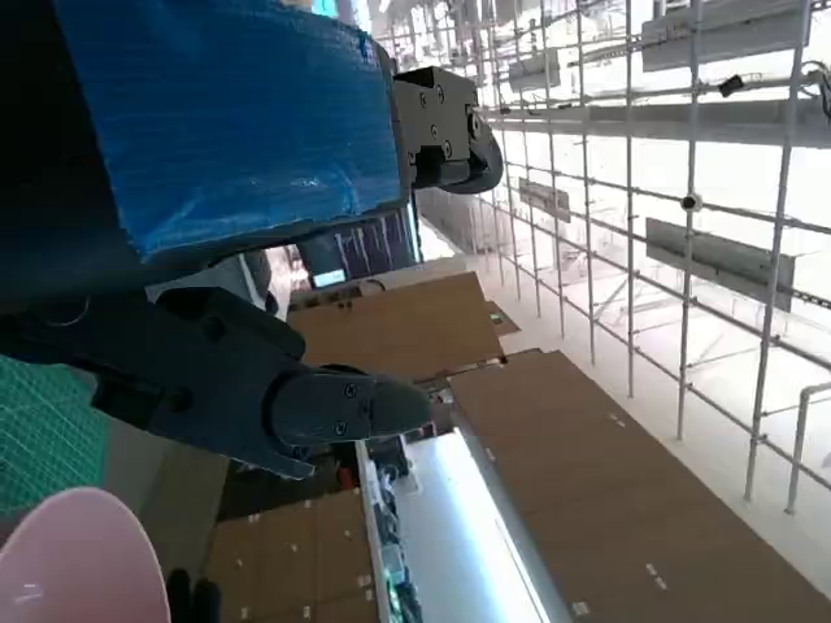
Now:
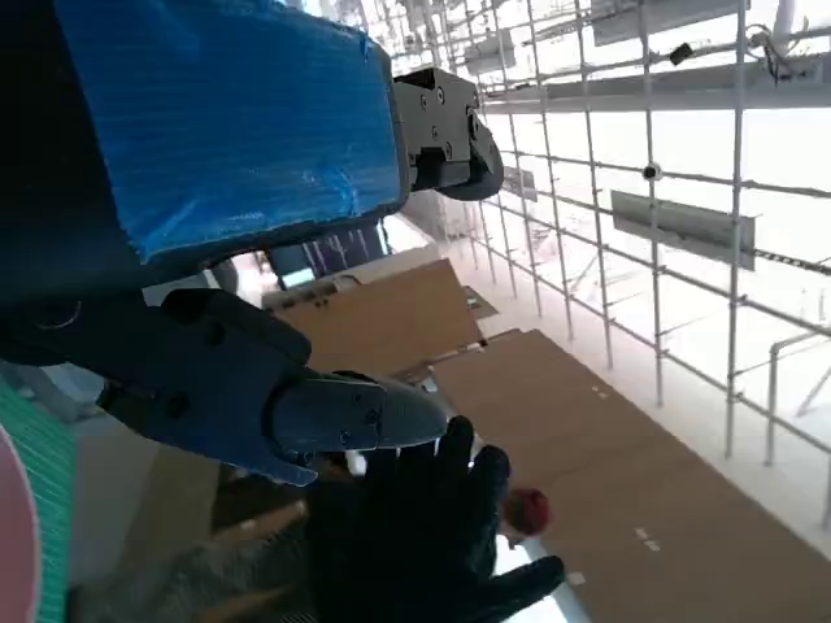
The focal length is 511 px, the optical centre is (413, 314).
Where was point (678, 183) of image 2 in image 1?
[718, 216]
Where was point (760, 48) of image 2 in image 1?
[815, 86]
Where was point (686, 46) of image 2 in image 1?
[737, 78]
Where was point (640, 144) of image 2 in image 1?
[681, 174]
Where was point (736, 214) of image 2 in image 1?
[776, 252]
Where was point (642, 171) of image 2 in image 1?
[681, 201]
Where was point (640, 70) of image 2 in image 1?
[688, 99]
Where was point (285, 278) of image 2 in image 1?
[316, 278]
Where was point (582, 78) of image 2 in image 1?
[627, 103]
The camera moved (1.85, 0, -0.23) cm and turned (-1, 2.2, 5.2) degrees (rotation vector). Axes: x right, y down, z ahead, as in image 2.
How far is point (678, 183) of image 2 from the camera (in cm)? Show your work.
Match in image 1: (718, 216)
Lens distortion: small
With the camera's turn undone = (718, 216) rotated by (1, -2.2, -5.2) degrees = (683, 183)
Shift in x = 683 − 678 = 5 px, too small to triangulate
Depth ≈ 261.3 cm
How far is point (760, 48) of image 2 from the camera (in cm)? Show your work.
Match in image 1: (815, 86)
Lens distortion: small
With the camera's turn undone = (815, 86) rotated by (1, -2.2, -5.2) degrees = (765, 48)
Shift in x = 765 − 760 = 5 px, too small to triangulate
Depth ≈ 194.2 cm
